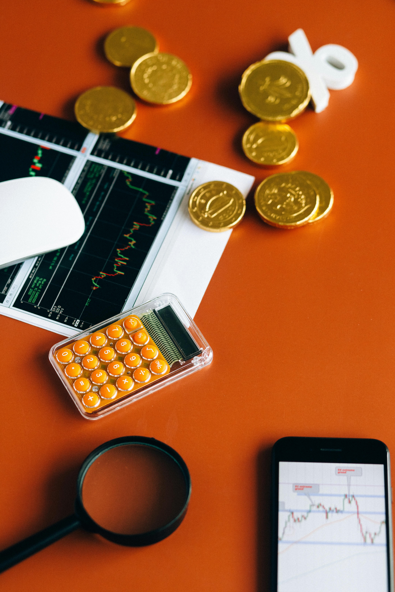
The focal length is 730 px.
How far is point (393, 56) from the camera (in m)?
0.545
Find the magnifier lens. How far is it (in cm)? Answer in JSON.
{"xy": [134, 489], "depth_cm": 42.8}
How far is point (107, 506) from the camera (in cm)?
42.4
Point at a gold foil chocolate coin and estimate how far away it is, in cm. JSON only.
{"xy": [274, 90], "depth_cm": 52.0}
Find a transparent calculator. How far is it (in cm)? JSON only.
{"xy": [129, 356], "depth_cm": 45.6}
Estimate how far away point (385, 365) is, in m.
0.467
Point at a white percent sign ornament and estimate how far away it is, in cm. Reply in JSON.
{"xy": [320, 67], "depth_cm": 52.9}
